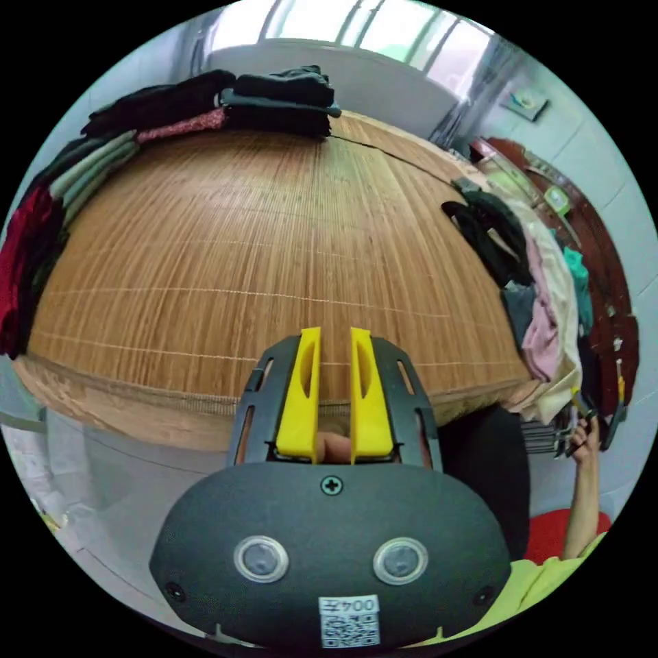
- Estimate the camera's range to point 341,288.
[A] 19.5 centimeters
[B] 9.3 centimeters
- [A]
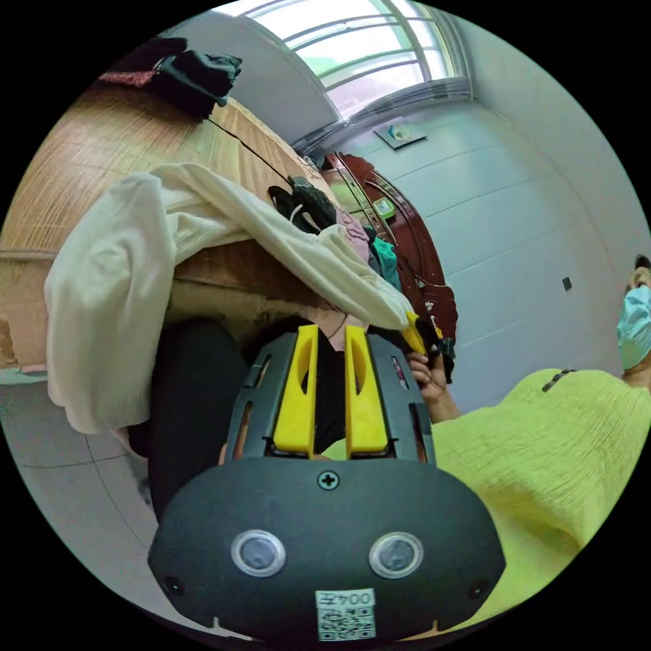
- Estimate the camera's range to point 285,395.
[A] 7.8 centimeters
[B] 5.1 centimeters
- [A]
